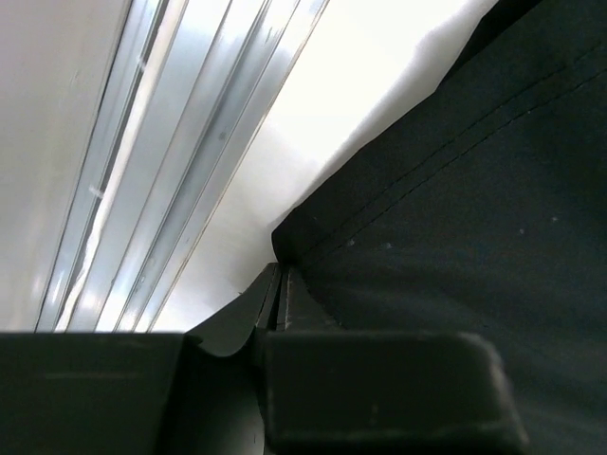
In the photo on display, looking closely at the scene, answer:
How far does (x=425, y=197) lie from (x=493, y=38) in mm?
52

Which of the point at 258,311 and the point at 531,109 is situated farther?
the point at 531,109

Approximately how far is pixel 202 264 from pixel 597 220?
0.480ft

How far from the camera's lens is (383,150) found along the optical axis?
132mm

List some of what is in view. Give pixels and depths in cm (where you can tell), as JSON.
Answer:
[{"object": "metal rail", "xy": [190, 142]}, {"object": "trousers", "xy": [455, 190], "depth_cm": 13.0}]

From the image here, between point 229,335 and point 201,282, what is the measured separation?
89mm

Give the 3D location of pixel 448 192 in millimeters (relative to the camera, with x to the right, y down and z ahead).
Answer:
(53, -13, 130)

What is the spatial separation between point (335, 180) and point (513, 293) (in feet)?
0.27

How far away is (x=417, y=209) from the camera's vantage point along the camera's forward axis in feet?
0.44

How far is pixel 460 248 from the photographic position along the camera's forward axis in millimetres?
137

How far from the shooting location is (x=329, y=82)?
11.6 cm

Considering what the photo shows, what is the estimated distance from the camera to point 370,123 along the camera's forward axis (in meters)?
0.12

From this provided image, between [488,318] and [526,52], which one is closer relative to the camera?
[526,52]

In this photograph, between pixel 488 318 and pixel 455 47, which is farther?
pixel 488 318

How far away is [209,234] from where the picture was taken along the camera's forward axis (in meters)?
0.15

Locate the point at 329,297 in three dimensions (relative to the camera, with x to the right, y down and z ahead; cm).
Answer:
(1.4, 2.7, 15.5)

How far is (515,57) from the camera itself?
0.11 meters

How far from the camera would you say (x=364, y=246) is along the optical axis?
14.4cm
